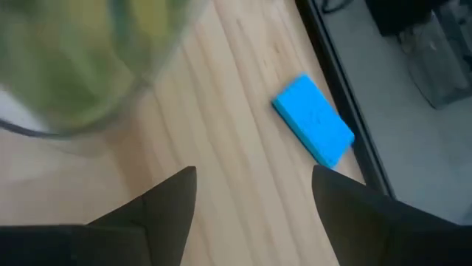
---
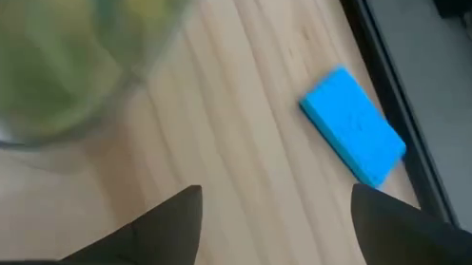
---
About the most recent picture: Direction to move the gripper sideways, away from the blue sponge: left.
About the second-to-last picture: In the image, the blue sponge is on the right.
